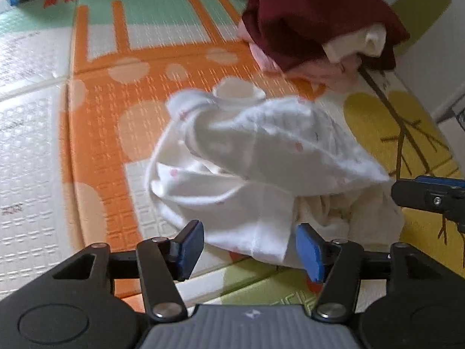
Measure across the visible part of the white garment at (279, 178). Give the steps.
Physical span ≈ 14.9 cm
Endpoints: (256, 258), (304, 99)
Span in pixels = sqrt((304 - 256)^2 + (258 - 99)^2) = 166 px
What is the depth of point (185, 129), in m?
0.179
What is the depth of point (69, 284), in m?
0.060
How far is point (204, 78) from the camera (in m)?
0.358
